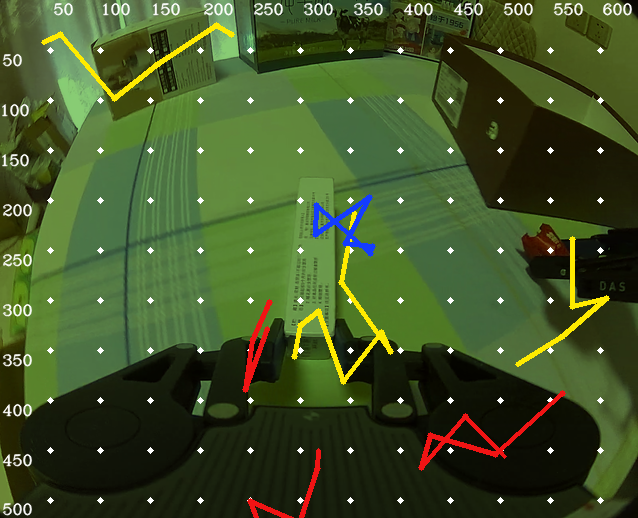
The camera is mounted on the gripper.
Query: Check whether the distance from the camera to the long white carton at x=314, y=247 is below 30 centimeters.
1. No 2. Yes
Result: 2. Yes
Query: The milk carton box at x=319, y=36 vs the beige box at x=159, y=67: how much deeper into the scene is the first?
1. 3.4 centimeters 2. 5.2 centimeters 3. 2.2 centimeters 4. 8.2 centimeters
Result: 4. 8.2 centimeters
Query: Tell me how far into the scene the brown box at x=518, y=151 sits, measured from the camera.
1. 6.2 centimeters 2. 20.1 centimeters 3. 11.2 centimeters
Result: 2. 20.1 centimeters
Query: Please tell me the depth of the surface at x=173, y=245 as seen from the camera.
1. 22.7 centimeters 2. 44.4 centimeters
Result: 1. 22.7 centimeters
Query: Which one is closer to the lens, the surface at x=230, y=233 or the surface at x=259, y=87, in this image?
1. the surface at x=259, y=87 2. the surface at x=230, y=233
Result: 2. the surface at x=230, y=233
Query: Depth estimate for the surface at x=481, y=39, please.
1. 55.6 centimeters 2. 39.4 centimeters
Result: 1. 55.6 centimeters
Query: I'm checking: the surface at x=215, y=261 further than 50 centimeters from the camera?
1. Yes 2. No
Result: 2. No
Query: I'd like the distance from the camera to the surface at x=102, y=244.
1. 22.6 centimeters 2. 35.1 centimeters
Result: 1. 22.6 centimeters
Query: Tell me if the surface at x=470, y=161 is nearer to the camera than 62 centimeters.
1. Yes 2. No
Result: 1. Yes
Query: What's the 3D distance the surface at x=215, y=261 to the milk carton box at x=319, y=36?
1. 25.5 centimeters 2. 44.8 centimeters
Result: 2. 44.8 centimeters
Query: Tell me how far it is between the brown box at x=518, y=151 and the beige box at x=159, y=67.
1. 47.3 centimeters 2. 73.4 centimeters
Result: 1. 47.3 centimeters
